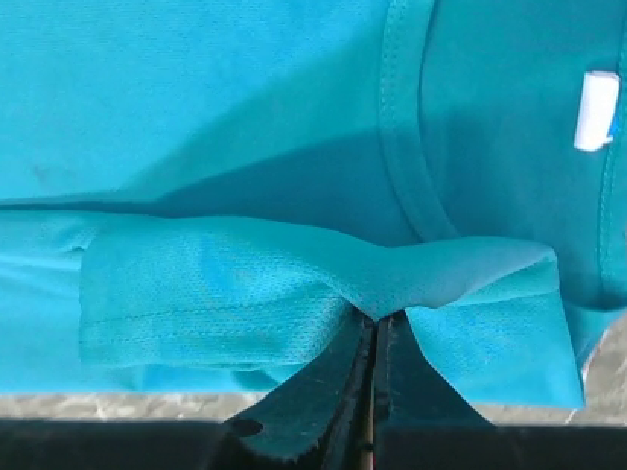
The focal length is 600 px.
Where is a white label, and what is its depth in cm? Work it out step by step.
Location: (603, 85)
Edge pixels: (591, 150), (604, 72)
Span in pixels = √((604 - 591)² + (150 - 72)²) = 79 px
Real span ≈ 2.8 cm
Depth = focal length · real span / span in pixels = 600 · 2.8 / 79 = 21.3 cm
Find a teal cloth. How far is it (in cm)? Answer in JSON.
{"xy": [213, 116], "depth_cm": 21.4}
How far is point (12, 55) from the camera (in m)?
0.202
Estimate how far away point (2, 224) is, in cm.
22.6
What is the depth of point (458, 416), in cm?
8.0
